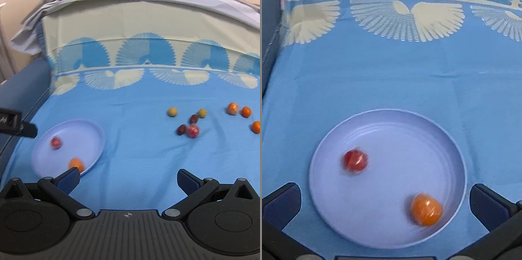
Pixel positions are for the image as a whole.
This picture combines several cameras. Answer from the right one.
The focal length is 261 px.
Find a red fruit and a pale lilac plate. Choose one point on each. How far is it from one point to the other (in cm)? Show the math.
Red fruit: at (355, 159), depth ≈ 33.2 cm
Pale lilac plate: at (380, 119), depth ≈ 38.2 cm
Gap in the image plane ≈ 6.1 cm
Depth gap = 38.2 - 33.2 = 5.0 cm
Distance = √(gap in the image plane² + depth gap²) = √(6.1² + 5.0²) = 7.9 cm
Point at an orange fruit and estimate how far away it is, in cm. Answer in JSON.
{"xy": [426, 210], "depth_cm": 28.6}
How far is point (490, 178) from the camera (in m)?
0.335
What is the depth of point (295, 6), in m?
0.553
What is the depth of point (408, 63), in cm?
48.7
